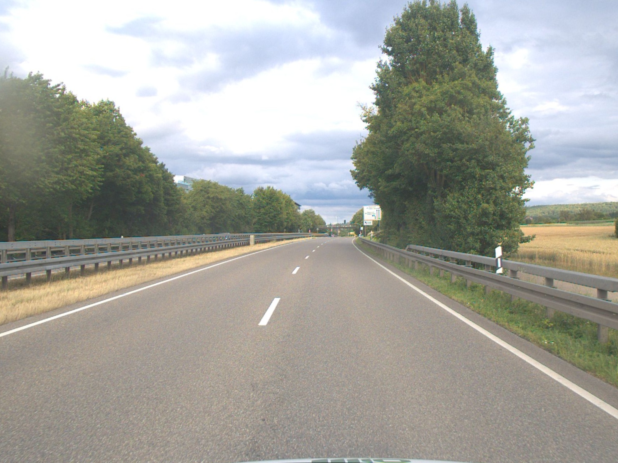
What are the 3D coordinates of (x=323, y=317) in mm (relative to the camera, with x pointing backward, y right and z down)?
(-10862, 248, 1430)

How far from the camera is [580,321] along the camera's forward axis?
32.6 ft

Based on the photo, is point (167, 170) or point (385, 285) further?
point (167, 170)

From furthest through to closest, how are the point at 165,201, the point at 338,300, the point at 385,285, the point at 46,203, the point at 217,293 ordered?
the point at 165,201, the point at 46,203, the point at 385,285, the point at 217,293, the point at 338,300

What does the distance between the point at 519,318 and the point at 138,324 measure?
651 centimetres

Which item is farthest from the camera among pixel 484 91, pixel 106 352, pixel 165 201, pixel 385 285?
pixel 165 201

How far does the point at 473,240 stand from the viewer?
24.1 metres

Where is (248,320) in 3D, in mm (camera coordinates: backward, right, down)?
(-10448, -999, 1423)

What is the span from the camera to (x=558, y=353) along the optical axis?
7.92 metres

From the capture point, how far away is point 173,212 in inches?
2882

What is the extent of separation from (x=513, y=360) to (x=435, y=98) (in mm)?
21570

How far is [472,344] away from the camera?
8.33 m

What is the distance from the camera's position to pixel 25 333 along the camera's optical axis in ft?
30.0

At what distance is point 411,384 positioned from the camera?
6219 millimetres

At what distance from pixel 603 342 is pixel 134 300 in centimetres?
908

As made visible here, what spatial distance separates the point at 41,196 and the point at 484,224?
34.5 metres

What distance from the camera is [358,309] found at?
1202 centimetres

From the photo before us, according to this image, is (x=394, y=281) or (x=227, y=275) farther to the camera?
(x=227, y=275)

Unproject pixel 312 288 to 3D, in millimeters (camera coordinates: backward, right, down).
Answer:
(-16374, 101, 1410)

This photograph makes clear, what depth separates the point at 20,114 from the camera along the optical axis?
3954 centimetres

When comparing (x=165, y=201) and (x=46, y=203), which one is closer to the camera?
(x=46, y=203)

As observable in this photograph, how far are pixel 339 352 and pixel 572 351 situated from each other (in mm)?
3065

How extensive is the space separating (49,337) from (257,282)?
961 centimetres
